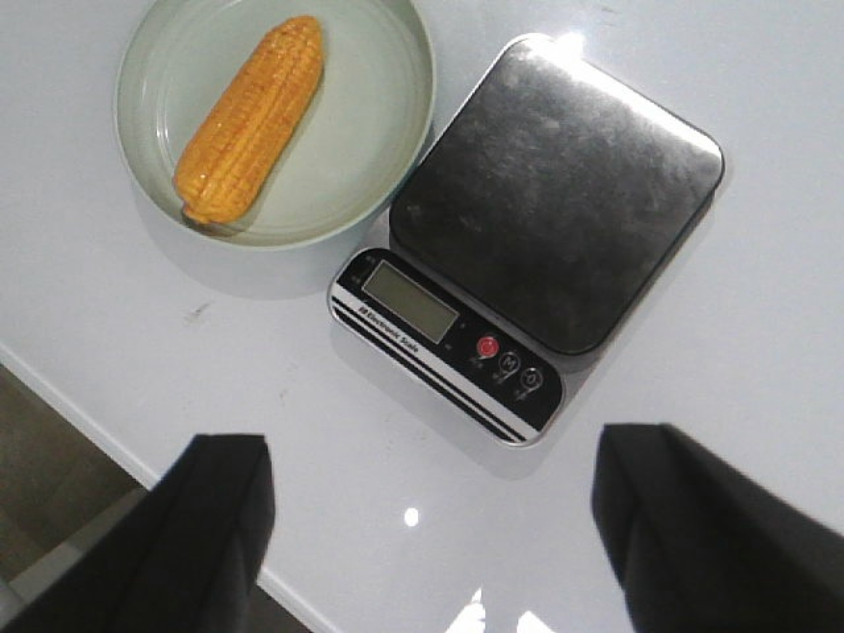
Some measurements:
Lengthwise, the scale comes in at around 192 mm.
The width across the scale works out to 137 mm.
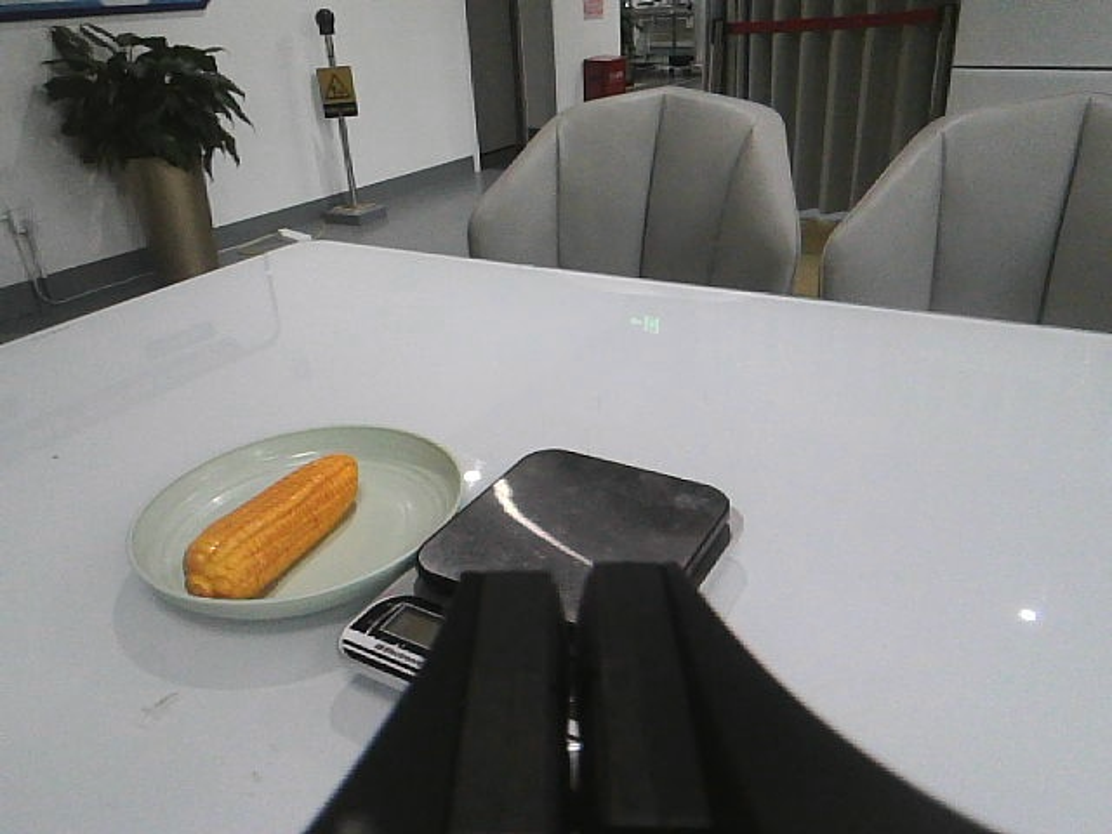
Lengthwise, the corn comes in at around 126 mm.
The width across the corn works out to 45 mm.
